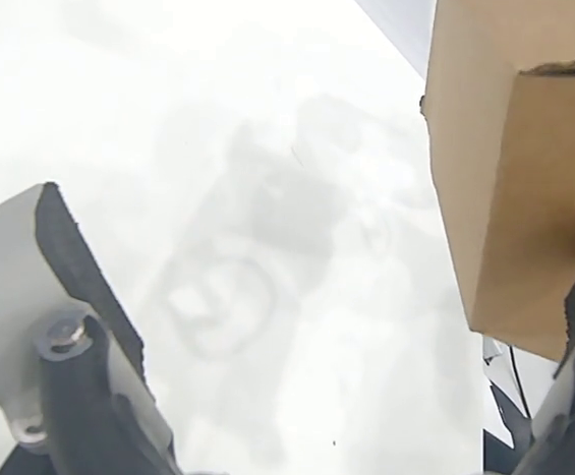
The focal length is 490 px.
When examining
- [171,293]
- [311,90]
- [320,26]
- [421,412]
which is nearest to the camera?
[171,293]

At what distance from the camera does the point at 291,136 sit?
18.03 inches

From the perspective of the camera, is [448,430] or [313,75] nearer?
[448,430]

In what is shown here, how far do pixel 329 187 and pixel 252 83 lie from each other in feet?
0.395

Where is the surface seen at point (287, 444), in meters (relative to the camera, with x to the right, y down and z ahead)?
(0.000, 0.136, 0.331)

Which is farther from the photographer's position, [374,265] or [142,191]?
[374,265]

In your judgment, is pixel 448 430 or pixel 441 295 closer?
pixel 448 430

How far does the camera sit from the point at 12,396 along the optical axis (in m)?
0.081

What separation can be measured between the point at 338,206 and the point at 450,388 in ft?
0.681

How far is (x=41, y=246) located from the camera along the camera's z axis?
0.088m

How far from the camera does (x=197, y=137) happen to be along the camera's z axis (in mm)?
384

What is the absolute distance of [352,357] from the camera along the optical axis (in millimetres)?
402

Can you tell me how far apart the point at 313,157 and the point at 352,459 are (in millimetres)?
263

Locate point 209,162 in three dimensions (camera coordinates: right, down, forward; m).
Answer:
(-0.060, -0.058, 0.381)

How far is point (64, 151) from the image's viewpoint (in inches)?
12.25

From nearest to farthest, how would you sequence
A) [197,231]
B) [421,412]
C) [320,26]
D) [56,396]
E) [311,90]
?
[56,396] → [197,231] → [421,412] → [311,90] → [320,26]

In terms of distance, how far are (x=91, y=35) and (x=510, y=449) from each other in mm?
900

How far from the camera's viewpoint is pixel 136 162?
0.341 metres

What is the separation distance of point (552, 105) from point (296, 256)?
1.039ft

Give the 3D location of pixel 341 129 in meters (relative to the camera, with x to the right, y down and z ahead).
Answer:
(0.058, -0.117, 0.519)

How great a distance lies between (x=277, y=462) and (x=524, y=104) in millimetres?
288

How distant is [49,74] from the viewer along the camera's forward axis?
12.72 inches

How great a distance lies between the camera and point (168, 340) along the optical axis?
1.008 ft
